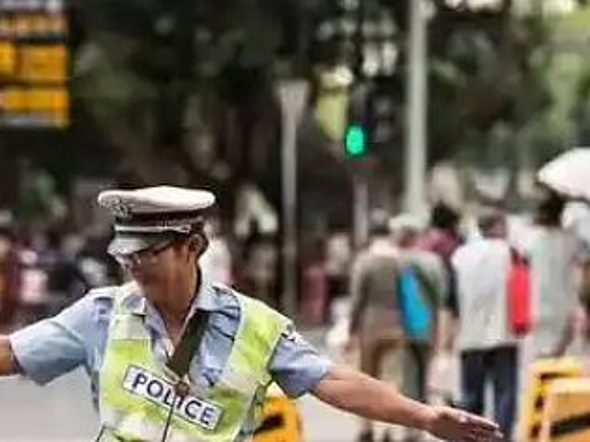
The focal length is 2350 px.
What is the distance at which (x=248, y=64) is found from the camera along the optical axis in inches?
1106

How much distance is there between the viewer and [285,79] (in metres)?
29.1

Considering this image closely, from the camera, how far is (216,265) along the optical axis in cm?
2150

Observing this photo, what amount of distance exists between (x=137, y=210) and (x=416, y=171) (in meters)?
23.6

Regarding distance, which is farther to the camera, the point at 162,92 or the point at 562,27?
the point at 562,27

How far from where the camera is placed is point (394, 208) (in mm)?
35900

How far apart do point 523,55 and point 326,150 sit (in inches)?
431

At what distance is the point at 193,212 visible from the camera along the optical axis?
526cm

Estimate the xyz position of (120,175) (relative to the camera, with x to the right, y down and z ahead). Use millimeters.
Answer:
(-2762, -728, 37275)

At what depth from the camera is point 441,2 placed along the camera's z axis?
1163 inches

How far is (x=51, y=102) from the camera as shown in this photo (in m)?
27.4

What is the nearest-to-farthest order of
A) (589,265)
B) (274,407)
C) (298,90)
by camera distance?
(274,407), (589,265), (298,90)

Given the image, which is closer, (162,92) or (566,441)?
(566,441)

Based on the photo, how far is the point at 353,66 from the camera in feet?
97.9

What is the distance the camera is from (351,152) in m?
22.0

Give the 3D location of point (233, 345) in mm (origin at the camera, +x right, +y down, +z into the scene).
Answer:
(-140, 283, 5342)

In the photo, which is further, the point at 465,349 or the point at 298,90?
the point at 298,90

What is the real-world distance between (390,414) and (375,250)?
11.5m

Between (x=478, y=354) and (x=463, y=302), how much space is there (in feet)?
1.27

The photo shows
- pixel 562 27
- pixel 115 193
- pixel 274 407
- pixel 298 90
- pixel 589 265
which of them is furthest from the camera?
pixel 562 27

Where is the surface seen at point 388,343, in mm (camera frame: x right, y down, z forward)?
(665, 871, 16711)

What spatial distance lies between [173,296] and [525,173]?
234 feet

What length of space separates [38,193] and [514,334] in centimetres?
3853
